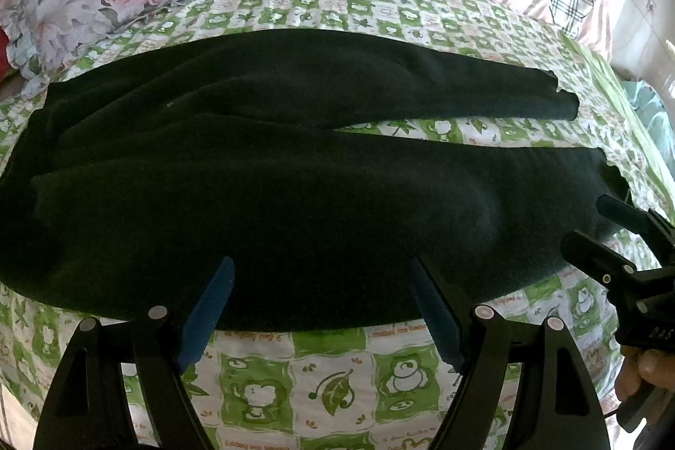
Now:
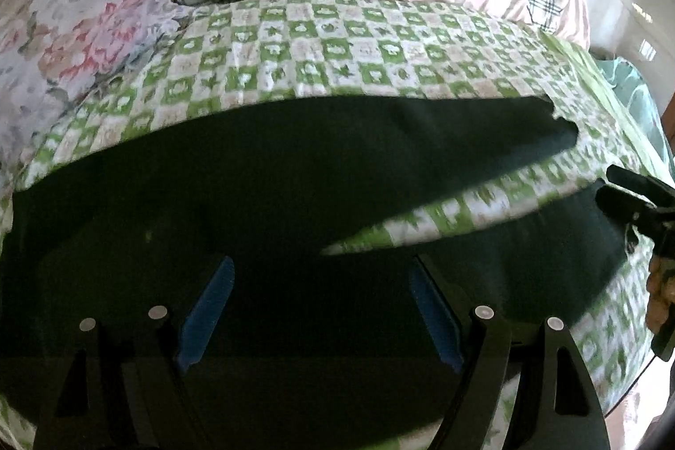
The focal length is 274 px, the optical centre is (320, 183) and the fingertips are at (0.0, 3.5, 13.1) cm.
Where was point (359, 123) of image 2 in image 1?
[370, 54]
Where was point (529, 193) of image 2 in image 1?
[523, 135]
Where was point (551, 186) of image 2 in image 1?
[546, 138]
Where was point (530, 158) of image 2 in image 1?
[528, 113]
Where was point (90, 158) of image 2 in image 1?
[128, 59]
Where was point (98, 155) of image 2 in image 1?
[137, 57]
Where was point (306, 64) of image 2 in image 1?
[330, 13]
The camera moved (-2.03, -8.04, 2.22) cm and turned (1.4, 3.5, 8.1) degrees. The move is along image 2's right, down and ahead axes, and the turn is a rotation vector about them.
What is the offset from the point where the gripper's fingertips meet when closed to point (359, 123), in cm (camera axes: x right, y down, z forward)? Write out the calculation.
In image 1: (370, 54)
Lens distortion: too large to triangulate
Estimated depth ~ 24.4 cm
Right of the camera ~ 3.5 cm
Down from the camera ~ -5.5 cm
From the fingertips = (right, down, depth) - fingertips = (3.5, -5.5, 24.4) - (0.0, 3.5, 13.1) = (3.5, -9.0, 11.3) cm
Is that point where the fingertips would close? no
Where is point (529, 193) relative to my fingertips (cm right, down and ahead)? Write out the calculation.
In image 1: (523, 135)
Lens distortion: too large to triangulate
Estimated depth ~ 21.2 cm
Right of the camera ~ 20.6 cm
Down from the camera ~ 0.9 cm
From the fingertips = (right, down, depth) - fingertips = (20.6, 0.9, 21.2) - (0.0, 3.5, 13.1) = (20.6, -2.6, 8.1) cm
Is that point where the fingertips would close? no
